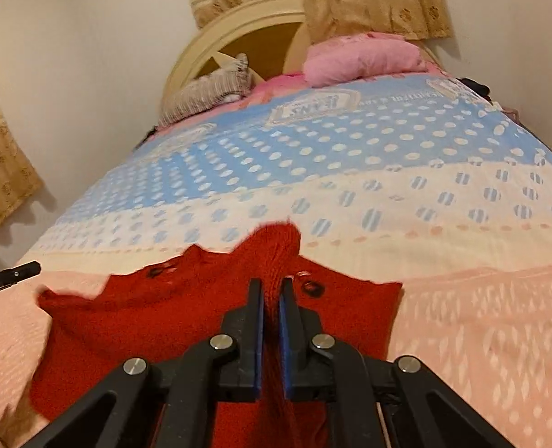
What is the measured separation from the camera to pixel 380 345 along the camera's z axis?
21.8cm

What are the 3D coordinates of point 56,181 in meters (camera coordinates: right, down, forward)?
(-1.581, -0.290, 1.549)

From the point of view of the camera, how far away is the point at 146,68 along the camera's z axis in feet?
5.704

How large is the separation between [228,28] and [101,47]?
120.9 cm

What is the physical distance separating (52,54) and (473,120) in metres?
2.627

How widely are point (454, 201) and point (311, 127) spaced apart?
18.23 inches

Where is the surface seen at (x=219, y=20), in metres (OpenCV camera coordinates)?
(-0.347, -1.284, 1.400)

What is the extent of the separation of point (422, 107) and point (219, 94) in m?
1.183

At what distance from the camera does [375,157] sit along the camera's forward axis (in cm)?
48.4

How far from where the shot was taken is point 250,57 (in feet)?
5.022

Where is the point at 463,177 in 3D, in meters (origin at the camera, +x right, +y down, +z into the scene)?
(0.291, -0.069, 0.359)

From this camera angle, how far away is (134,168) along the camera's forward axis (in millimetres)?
1046

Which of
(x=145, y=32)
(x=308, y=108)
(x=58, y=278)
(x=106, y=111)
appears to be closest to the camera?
(x=58, y=278)

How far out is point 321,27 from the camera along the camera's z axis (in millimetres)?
1291

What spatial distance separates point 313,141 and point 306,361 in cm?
60.7

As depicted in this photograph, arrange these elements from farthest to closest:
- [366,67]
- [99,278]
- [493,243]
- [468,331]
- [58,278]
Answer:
[366,67] → [58,278] → [99,278] → [493,243] → [468,331]

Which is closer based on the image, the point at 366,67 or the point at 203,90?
the point at 366,67

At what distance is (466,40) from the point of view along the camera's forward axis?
3.661 feet

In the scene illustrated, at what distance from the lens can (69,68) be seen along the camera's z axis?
1545 mm

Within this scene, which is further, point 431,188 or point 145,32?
point 145,32

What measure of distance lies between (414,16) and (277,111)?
1.087m

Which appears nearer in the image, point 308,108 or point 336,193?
point 336,193

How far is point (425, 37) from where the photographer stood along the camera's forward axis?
3.766ft
